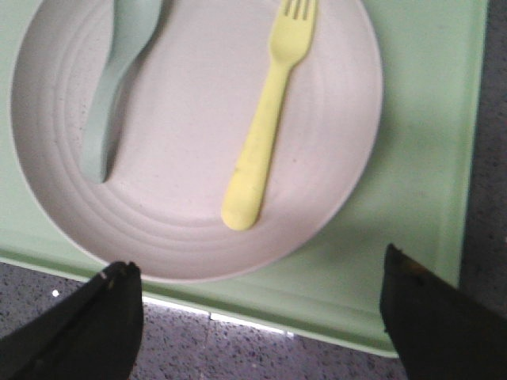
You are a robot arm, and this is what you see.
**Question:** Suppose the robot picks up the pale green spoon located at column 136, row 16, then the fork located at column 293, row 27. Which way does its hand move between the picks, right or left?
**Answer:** Right

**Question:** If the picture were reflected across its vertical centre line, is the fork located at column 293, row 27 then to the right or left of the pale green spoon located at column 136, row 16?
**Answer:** Left

